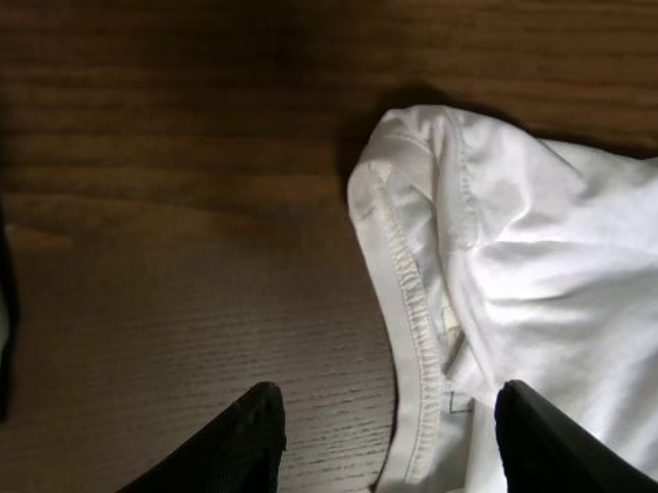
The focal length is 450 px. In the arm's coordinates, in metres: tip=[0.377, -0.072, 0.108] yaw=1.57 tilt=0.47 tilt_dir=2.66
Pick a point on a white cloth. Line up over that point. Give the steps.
White cloth: pixel (590, 273)
Going straight down, the gripper lands at: (331, 307)
Gap right in the image ≈ 0.125 m
Gap up in the image ≈ 0.016 m
Image right, in the arm's axes = (cos(yaw), sin(yaw)) = (cos(1.57), sin(1.57)) = (0.001, 1.000)
Image up, in the arm's axes = (-sin(yaw), cos(yaw)) = (-1.000, 0.001)
Move = gap right × image right + gap up × image up = 0.125 × (0.001, 1.000) + 0.016 × (-1.000, 0.001) = (-0.016, 0.125) m
Goal = tip + move = (0.377, -0.072) + (-0.016, 0.125) = (0.361, 0.053) m
Length of the move = √((-0.016)² + 0.125²) = 0.126 m
Lined up before moving (within 0.02 m)? 0.126 ≥ 0.02, so no
